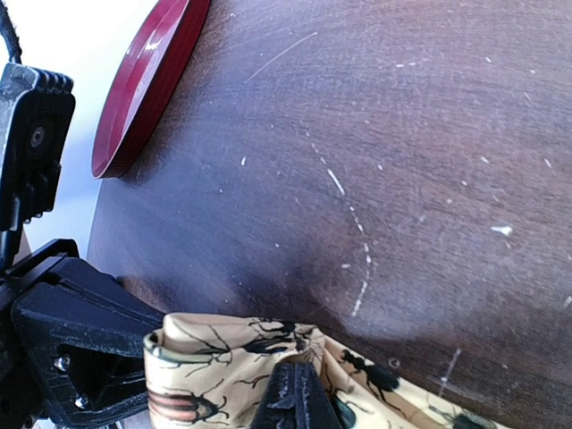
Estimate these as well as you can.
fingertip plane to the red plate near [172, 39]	21 cm
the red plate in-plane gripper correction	Left 11 cm and up 14 cm
